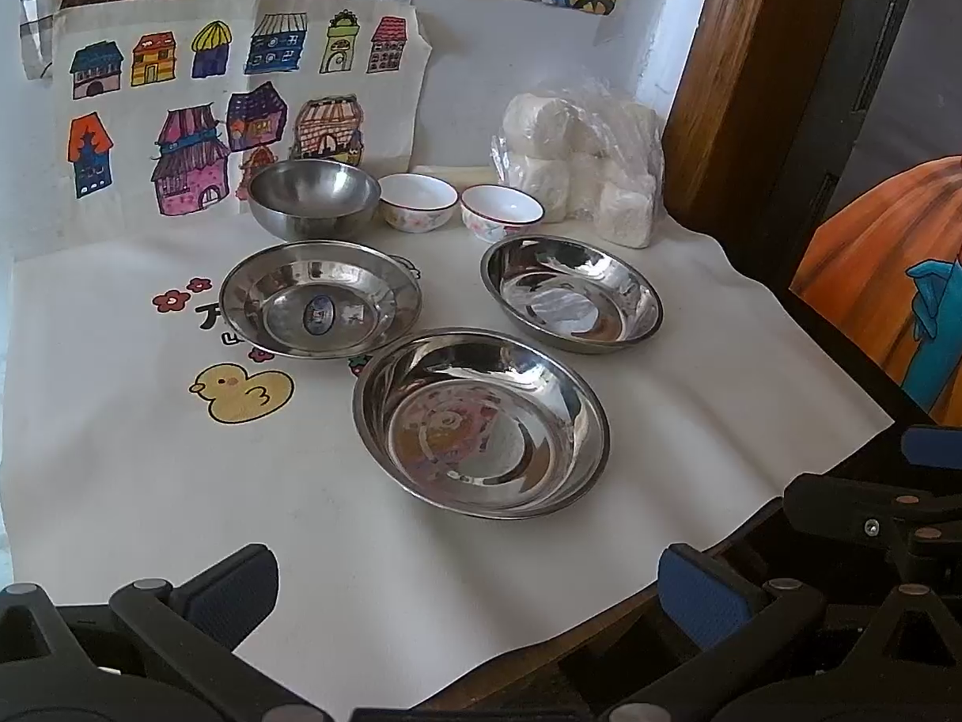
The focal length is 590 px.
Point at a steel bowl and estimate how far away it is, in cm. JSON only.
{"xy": [485, 427], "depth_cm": 40.5}
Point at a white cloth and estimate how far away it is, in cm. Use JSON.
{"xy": [120, 481], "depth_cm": 31.7}
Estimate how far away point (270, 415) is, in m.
0.38
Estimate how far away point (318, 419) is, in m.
0.39
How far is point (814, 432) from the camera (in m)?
0.47
